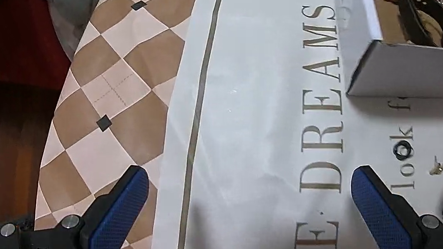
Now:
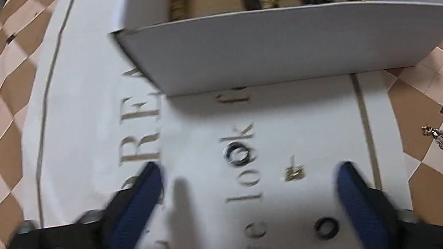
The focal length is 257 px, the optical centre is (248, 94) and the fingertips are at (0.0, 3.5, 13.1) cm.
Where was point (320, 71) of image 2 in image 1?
out of view
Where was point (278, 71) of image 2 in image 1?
[437, 90]
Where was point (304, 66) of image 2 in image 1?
out of view
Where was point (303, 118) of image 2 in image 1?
[442, 128]
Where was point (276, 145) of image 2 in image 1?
[425, 146]
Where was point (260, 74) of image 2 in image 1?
[425, 90]
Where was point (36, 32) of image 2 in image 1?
[175, 4]
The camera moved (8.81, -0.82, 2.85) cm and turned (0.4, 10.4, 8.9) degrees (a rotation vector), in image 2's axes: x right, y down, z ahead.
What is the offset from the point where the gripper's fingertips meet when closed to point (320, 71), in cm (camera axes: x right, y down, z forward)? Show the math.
Match in image 1: out of view, so can't triangulate
Depth ≈ 14.9 cm
Right of the camera ≈ 4.4 cm
Down from the camera ≈ -1.3 cm
From the fingertips = (right, down, depth) − fingertips = (4.4, -1.3, 14.9) − (0.0, 3.5, 13.1) = (4.4, -4.8, 1.8) cm
Between the fingers? no
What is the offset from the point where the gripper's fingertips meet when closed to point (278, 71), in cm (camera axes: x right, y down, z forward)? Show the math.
Match in image 1: (437, 90)
Lens distortion: too large to triangulate
Depth ≈ 14.0 cm
Right of the camera = (x − centre x) × depth ÷ focal length = (278 − 248) × 14.0 ÷ 257 = 1.6 cm
Down from the camera = (y − centre y) × depth ÷ focal length = (71 − 94) × 14.0 ÷ 257 = -1.3 cm
From the fingertips = (right, down, depth) − fingertips = (1.6, -1.3, 14.0) − (0.0, 3.5, 13.1) = (1.6, -4.8, 0.9) cm
Between the fingers? no
